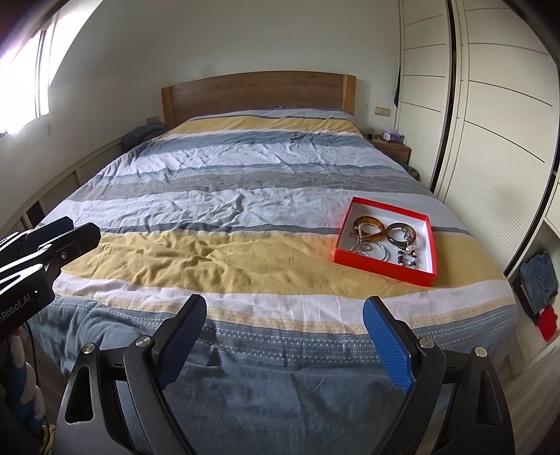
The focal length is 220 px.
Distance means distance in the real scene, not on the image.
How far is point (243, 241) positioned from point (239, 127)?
1.270 m

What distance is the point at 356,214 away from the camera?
1.688 ft

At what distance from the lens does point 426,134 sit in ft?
4.349

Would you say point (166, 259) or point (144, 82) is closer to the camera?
point (166, 259)

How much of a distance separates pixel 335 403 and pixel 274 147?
41.47 inches

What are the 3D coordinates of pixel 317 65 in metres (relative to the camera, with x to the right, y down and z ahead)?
(0.296, -1.581, 1.487)

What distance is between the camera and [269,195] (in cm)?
58.8

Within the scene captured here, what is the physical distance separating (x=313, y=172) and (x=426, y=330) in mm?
620

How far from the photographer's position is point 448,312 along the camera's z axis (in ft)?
0.925

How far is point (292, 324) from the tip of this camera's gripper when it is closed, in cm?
17.9

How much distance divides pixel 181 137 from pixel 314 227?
54.53 inches

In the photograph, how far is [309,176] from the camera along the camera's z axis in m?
0.695

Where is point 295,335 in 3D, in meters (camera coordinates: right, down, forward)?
(0.014, 0.132, 0.271)

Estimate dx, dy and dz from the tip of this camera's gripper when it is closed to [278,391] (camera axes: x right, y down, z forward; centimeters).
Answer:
(-0.9, 15.4, 9.0)

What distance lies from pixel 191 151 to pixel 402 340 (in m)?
1.228

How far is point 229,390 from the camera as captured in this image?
0.213 metres

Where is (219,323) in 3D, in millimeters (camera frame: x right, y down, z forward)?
(-93, 122, 282)

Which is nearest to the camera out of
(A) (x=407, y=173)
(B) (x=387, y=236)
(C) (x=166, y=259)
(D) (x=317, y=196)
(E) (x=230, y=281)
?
(E) (x=230, y=281)

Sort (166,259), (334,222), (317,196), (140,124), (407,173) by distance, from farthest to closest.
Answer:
(140,124)
(407,173)
(317,196)
(334,222)
(166,259)

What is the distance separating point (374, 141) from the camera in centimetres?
161.4

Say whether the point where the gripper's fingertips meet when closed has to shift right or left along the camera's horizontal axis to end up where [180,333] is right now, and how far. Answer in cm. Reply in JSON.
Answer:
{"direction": "left", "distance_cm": 4.4}

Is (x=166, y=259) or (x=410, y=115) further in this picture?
(x=410, y=115)

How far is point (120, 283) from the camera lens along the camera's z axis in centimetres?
33.0

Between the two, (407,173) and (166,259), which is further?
(407,173)

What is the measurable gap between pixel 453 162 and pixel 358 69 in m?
1.230

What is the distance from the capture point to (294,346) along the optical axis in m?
0.261

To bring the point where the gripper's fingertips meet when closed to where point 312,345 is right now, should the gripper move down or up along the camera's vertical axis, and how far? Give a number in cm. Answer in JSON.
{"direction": "down", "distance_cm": 10.6}
